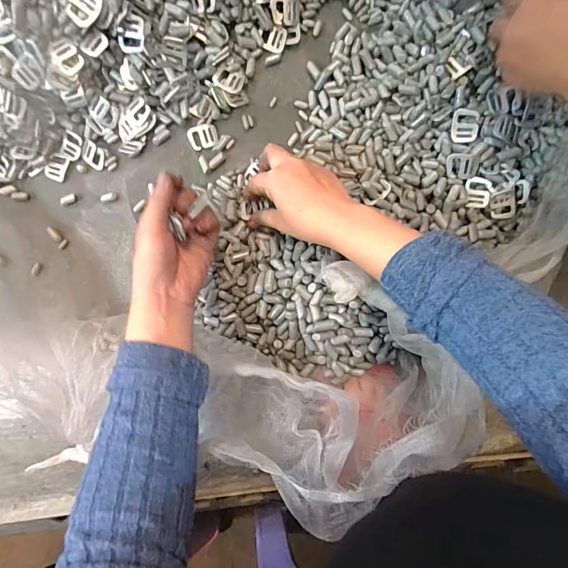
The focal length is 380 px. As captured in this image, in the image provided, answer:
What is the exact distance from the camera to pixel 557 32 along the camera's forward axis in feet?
1.000

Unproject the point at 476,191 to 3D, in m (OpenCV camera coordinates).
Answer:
(0.212, -0.101, 0.415)

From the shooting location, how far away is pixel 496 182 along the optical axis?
0.407m

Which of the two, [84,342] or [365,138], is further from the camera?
[365,138]

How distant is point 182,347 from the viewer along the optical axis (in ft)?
1.095

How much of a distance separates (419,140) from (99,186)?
37.4 centimetres

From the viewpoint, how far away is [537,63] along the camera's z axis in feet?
1.055

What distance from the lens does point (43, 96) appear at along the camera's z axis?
0.412m

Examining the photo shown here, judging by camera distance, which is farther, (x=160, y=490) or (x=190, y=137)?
(x=190, y=137)

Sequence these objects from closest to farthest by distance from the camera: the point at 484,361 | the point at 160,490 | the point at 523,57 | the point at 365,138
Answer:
the point at 484,361
the point at 160,490
the point at 523,57
the point at 365,138

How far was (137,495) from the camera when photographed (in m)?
0.264

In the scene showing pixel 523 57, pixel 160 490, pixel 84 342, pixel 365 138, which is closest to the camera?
pixel 160 490

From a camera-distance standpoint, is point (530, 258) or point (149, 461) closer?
point (149, 461)

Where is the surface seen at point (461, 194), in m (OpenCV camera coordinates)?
(0.195, -0.098, 0.416)

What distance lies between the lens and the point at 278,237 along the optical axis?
41.2 centimetres

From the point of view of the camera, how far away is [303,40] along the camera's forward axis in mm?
430

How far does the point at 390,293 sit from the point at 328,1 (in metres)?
0.352

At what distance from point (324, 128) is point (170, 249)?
23.1 cm

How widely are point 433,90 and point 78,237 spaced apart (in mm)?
437

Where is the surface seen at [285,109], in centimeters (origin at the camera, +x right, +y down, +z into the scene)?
(0.2, -20.2, 43.8)

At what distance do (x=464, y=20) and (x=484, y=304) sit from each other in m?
0.345

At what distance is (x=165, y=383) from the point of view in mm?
302

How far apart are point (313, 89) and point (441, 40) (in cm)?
14.3
